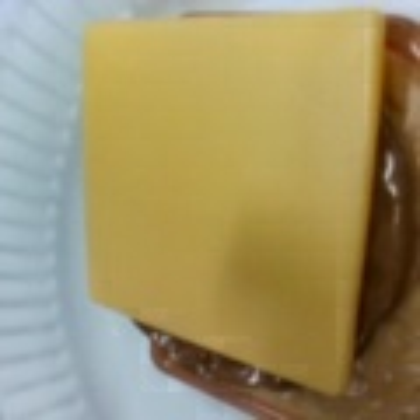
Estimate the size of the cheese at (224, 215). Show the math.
Real size ≈ 6.1 cm
Opposite edges: (216, 347), (236, 19)
Size in pixels = √((236 − 216)² + (347 − 19)²) = 329 px
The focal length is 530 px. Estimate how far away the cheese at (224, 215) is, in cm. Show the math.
Distance = focal length × real size / size in pixels = 530 × 6.1 / 329 = 9.8 cm
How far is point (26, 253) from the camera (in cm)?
15.7
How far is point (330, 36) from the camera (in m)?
0.080
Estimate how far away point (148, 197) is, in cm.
10.7
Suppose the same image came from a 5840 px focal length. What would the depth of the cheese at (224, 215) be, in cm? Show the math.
Distance = focal length × real size / size in pixels = 5840 × 6.1 / 329 = 108.3 cm
